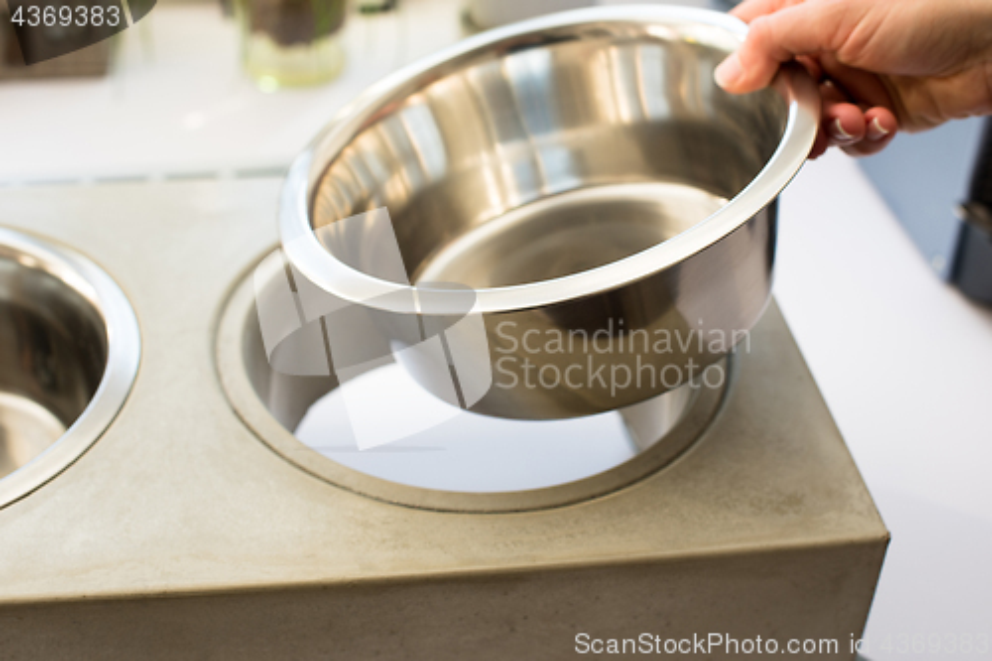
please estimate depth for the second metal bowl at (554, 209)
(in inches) ~21.6 in
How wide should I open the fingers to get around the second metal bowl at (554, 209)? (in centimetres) ~19.5 cm
